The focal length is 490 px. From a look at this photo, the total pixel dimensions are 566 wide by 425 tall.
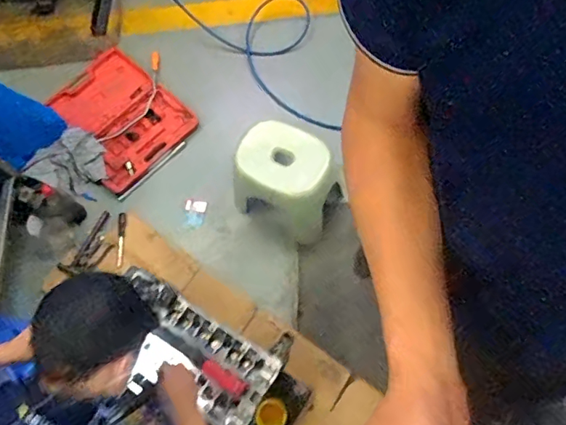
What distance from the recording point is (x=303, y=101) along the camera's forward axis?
196.3 centimetres

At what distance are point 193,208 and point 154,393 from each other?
74.0cm

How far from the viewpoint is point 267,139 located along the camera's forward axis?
1472 mm

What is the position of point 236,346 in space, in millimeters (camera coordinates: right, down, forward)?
(-112, 323, 1185)

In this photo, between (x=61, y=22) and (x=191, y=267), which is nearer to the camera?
(x=191, y=267)

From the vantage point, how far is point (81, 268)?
1.612 m

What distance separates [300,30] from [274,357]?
1.380 m

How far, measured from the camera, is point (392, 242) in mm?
440

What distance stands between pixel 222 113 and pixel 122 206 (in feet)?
1.696

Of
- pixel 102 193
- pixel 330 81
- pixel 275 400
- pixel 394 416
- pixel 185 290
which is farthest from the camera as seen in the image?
pixel 330 81

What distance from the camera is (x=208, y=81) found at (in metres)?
1.921

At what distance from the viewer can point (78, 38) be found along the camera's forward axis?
6.890ft

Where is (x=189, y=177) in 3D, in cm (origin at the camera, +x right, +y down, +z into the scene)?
(-34.6, -13.1, 183.0)

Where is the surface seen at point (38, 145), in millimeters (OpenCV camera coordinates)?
(-836, -230, 1681)

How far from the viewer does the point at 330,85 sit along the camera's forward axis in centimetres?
192.3

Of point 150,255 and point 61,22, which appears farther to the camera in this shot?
point 61,22

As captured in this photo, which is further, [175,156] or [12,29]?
[12,29]

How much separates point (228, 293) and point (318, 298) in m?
0.289

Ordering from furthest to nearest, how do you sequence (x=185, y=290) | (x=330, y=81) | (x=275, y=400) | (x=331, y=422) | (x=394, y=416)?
(x=330, y=81) > (x=185, y=290) > (x=331, y=422) > (x=275, y=400) > (x=394, y=416)

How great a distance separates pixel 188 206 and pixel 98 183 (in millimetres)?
335

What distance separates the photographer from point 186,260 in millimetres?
1653

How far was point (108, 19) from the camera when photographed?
218.8cm

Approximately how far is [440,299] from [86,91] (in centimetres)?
182.9
